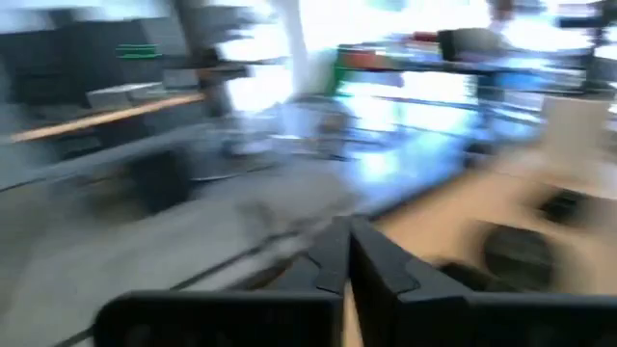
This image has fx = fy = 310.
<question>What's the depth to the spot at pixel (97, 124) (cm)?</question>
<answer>About 271 cm</answer>
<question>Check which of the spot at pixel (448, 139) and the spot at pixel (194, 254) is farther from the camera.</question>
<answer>The spot at pixel (448, 139)</answer>
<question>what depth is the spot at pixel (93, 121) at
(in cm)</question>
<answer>About 266 cm</answer>
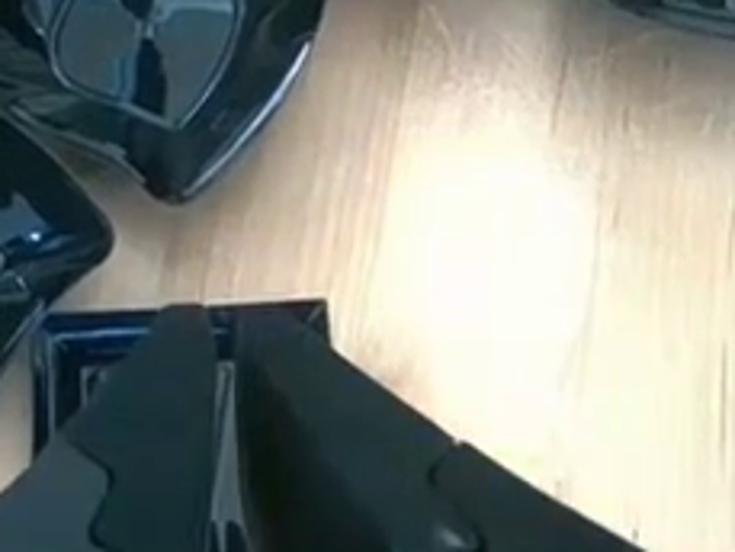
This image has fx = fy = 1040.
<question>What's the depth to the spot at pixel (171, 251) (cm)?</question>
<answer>About 24 cm</answer>
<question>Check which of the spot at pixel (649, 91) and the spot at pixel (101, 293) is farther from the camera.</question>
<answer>The spot at pixel (649, 91)</answer>
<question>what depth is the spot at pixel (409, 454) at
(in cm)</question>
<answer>About 8 cm</answer>
